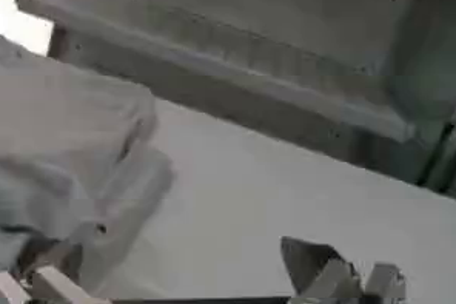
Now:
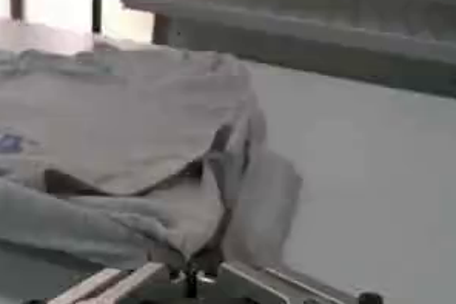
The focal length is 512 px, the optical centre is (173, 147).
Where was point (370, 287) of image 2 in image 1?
out of view
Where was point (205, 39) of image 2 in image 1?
[105, 57]
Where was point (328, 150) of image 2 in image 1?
[191, 197]
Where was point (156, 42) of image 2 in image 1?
[51, 54]
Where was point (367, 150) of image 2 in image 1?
[232, 201]
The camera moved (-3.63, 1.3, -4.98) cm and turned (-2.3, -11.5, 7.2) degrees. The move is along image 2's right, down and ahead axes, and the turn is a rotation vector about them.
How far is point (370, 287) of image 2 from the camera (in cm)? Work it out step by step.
Match in image 1: out of view, so can't triangulate
Depth ≈ 28.1 cm
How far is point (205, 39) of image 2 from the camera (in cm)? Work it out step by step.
Match in image 1: (105, 57)
Lens distortion: small
Corrected for the turn = (105, 57) rotated by (2.3, 11.5, -7.2) degrees = (196, 39)
Shift in x = 196 - 205 = -9 px, too small to triangulate
Depth ≈ 152.2 cm
